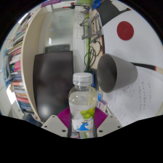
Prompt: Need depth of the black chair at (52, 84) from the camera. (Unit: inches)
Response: Approx. 18.8 inches.

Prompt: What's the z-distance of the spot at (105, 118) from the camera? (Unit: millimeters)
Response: Approx. 87 millimeters.

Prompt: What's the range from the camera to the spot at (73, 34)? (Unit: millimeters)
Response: Approx. 521 millimeters.

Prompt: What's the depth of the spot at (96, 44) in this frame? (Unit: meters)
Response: Approx. 0.434 meters.

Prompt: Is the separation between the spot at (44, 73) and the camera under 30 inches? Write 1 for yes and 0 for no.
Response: 1

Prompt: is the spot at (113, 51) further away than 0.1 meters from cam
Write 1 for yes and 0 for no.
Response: 1

